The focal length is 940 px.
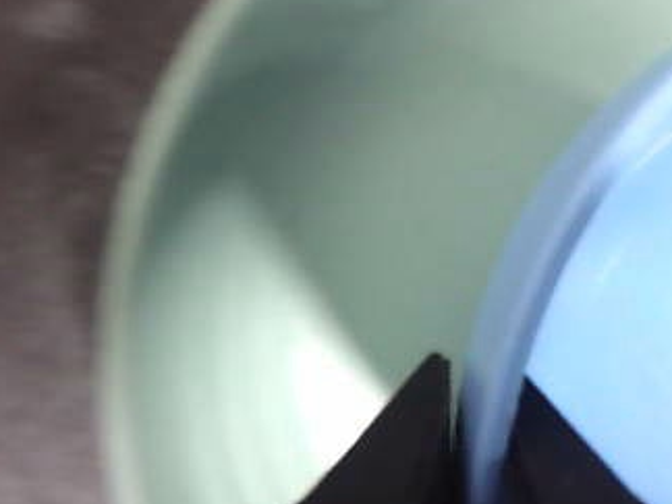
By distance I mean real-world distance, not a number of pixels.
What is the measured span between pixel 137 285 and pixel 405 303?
5.1cm

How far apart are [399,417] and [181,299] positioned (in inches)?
2.47

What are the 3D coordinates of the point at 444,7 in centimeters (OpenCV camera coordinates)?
(2.0, -4.6, 17.3)

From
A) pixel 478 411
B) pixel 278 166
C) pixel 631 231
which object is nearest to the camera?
pixel 478 411

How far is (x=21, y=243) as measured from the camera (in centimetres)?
17.1

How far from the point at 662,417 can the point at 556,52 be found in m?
0.07

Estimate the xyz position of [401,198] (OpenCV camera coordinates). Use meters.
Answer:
(0.012, -0.010, 0.175)

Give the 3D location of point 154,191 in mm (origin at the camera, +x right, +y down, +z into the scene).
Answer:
(-27, -9, 148)

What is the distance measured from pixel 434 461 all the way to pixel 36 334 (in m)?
0.10

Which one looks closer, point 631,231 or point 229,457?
point 631,231

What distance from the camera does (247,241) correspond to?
6.48 inches

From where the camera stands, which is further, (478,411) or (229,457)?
(229,457)

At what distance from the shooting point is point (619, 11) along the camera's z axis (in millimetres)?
177

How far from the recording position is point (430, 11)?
0.562 ft

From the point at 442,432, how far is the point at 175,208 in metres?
0.07

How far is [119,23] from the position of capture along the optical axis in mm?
169

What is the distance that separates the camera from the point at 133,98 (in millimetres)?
171

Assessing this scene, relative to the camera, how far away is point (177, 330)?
158 mm

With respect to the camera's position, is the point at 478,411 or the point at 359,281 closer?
the point at 478,411

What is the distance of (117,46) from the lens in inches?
6.66

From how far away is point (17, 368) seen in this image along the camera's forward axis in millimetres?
173

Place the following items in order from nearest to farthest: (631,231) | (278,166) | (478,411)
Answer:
(478,411), (631,231), (278,166)
